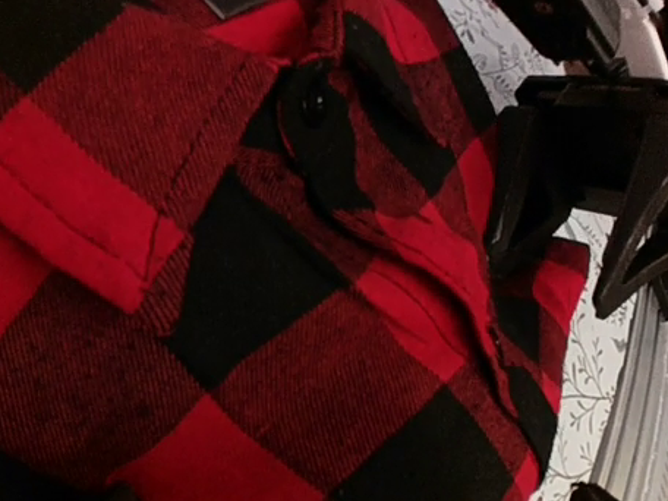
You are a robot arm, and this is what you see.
1. Tell me if pixel (x=41, y=311) is beyond 20 cm from the camera. (Y/N)
N.
2. In terms of distance to the camera, which is greater: pixel (x=145, y=57) or pixel (x=664, y=419)?
Pixel (x=664, y=419).
3. Where along the depth axis is pixel (x=248, y=277), counting from the camera (centimetres)?
9.4 cm.
4. Work out how far pixel (x=28, y=257) is from the camera's viewpoint. (Unit: centimetres)
7.2 cm.
